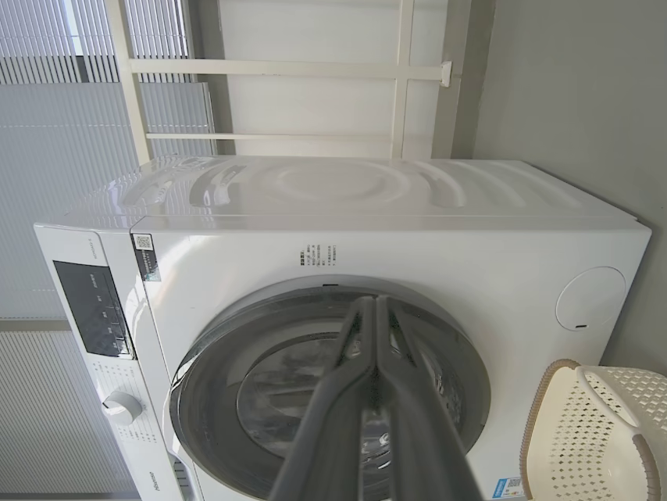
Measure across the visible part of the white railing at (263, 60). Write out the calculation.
Physical span ≈ 80.9 cm
Endpoints: (117, 64), (409, 57)
Span in pixels = √((409 - 117)² + (64 - 57)²) = 292 px
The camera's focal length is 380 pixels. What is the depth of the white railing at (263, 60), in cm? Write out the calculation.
Distance from the camera = focal length · physical span / span in pixels = 380 · 80.9 / 292 = 105.3 cm
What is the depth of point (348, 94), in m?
1.182
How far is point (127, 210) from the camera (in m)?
0.475
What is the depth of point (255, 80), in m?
1.152
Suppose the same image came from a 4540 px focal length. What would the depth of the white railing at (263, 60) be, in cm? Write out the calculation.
Distance from the camera = focal length · physical span / span in pixels = 4540 · 80.9 / 292 = 1257.8 cm
